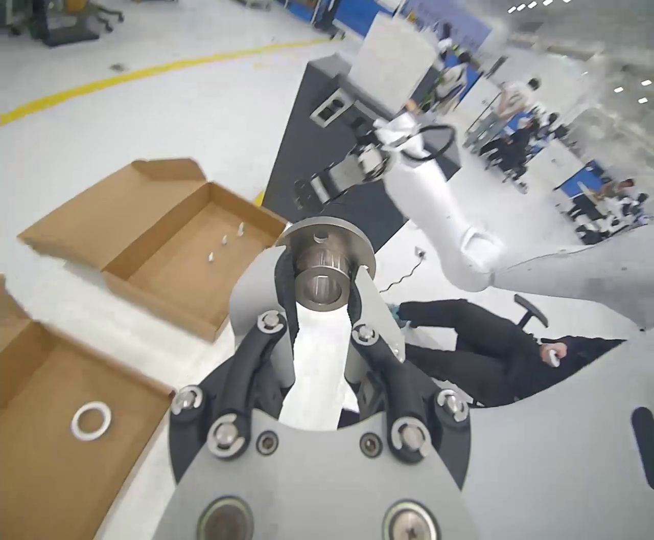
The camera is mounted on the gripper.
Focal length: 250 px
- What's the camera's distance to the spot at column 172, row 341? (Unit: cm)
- 43.6 cm
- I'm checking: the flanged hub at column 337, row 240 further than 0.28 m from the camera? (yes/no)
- no
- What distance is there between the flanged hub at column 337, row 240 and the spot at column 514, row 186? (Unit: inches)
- 231.7 in
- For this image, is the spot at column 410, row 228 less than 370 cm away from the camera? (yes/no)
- yes
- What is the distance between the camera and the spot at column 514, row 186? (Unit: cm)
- 442.1 cm
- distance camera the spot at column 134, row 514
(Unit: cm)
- 29.8 cm
